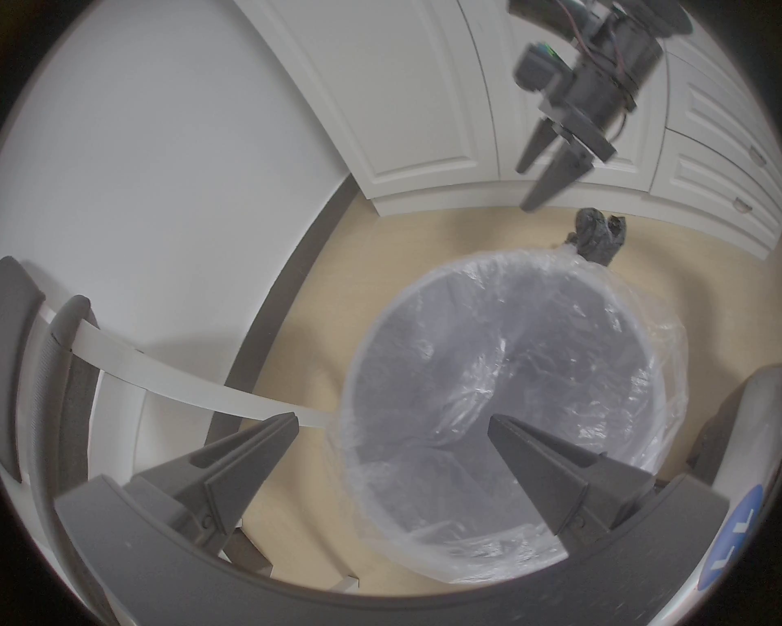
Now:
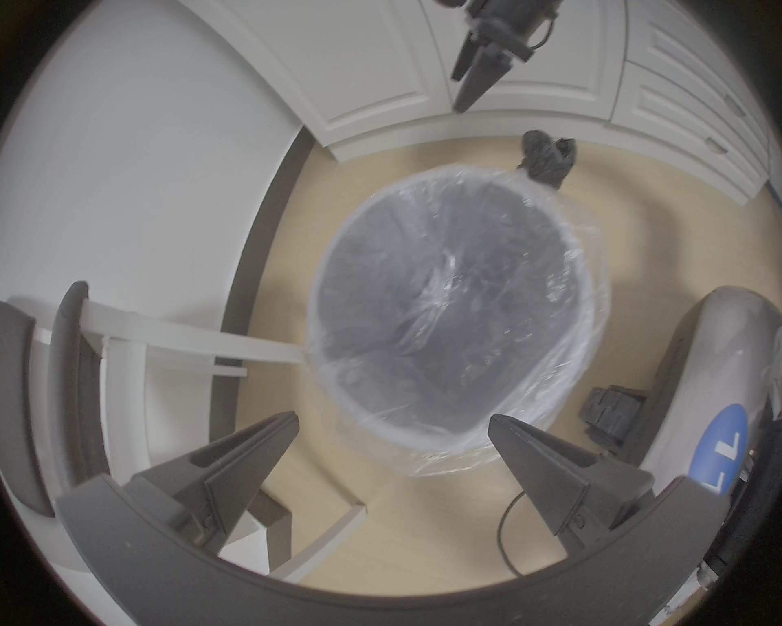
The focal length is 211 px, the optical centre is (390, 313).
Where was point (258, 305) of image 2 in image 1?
[277, 346]
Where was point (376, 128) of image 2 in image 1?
[421, 188]
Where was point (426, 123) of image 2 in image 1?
[471, 187]
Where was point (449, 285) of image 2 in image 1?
[497, 371]
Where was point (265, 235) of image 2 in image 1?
[297, 276]
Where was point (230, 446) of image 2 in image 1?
on the gripper
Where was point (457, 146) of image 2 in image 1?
[499, 214]
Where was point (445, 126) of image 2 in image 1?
[490, 193]
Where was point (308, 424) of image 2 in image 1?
[309, 484]
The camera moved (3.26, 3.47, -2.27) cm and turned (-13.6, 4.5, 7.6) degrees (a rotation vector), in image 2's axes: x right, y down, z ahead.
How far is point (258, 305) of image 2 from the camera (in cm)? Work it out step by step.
Same point in image 1: (277, 346)
Lens distortion: too large to triangulate
Estimated depth: about 60.2 cm
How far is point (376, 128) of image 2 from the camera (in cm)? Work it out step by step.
Same point in image 1: (421, 188)
Lens distortion: too large to triangulate
Estimated depth: about 46.3 cm
